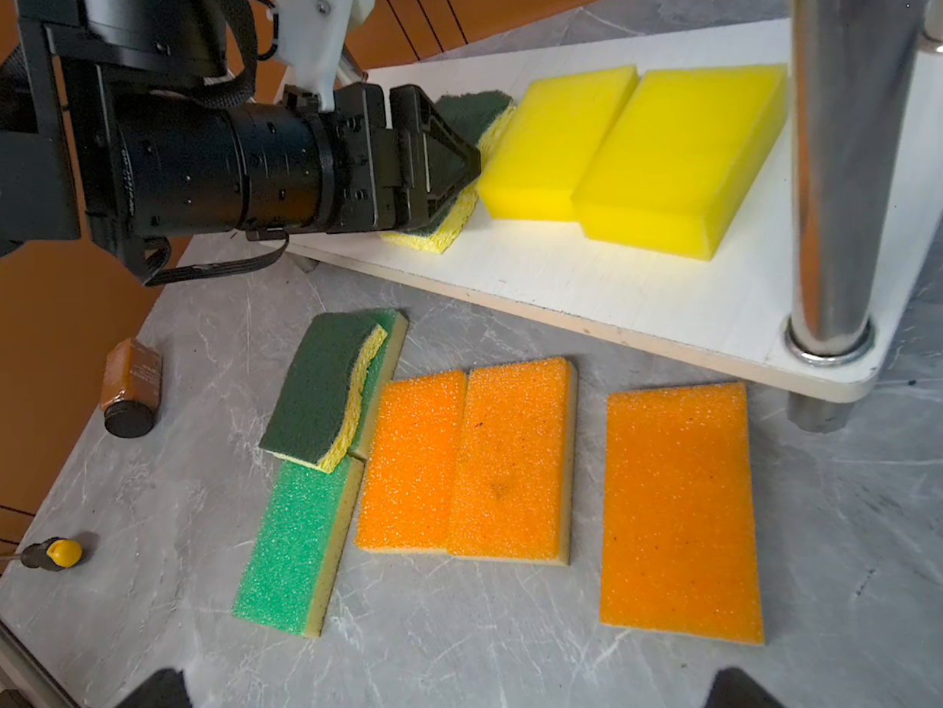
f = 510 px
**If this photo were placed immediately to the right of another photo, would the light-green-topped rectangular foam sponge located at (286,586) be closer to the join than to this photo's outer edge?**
Yes

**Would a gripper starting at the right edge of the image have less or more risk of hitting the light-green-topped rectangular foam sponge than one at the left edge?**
Less

